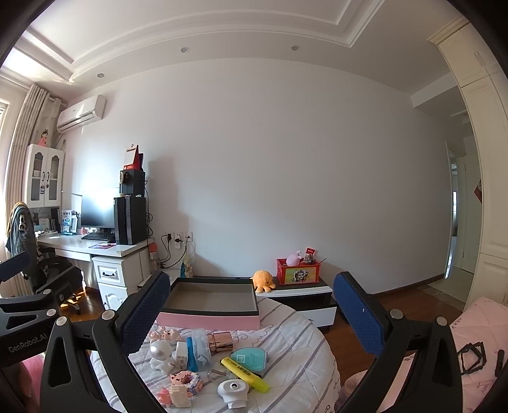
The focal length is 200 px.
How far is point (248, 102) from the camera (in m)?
1.607
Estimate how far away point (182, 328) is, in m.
0.441
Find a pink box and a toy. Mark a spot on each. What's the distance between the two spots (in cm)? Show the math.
Pink box: at (209, 303), depth ≈ 58.9 cm
Toy: at (262, 278), depth ≈ 137.5 cm
Gap in the image plane ≈ 27.4 cm
Depth gap = 137.5 - 58.9 = 78.6 cm
Distance = √(gap in the image plane² + depth gap²) = √(27.4² + 78.6²) = 83.2 cm
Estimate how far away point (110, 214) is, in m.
1.434
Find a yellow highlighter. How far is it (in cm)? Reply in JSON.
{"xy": [253, 380], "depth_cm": 25.3}
